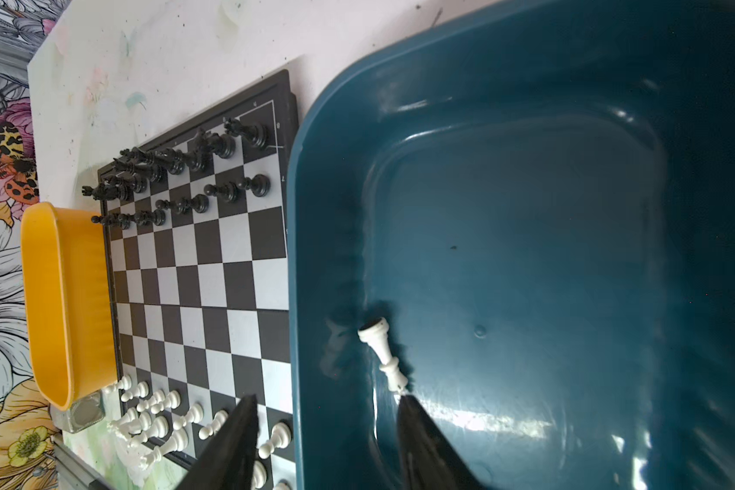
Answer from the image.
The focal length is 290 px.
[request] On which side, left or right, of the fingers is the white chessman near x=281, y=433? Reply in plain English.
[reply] Horizontally, the white chessman near x=281, y=433 is offset from the gripper to the left.
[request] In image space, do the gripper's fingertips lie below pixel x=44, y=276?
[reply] Yes.
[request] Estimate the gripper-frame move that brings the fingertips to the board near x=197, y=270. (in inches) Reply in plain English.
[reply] In the end effector's own frame, reaching the board near x=197, y=270 takes a move of 4.6 inches left, 2.1 inches down and 6.7 inches forward.
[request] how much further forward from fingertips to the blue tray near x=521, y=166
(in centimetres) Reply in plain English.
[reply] For the fingertips to be even with the blue tray near x=521, y=166, the arm must advance 8.5 centimetres.
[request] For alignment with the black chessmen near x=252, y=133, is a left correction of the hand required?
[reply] Yes
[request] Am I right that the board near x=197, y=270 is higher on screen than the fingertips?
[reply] Yes.
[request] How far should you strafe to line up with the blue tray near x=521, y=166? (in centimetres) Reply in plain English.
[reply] The lateral move that lines the hand up with the blue tray near x=521, y=166 is 10.0 centimetres right.
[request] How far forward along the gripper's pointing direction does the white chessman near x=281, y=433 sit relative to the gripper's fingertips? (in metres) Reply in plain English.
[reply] Ignoring sideways offset, the white chessman near x=281, y=433 is ahead of the fingertips along the gripper's pointing direction by 0.074 metres.
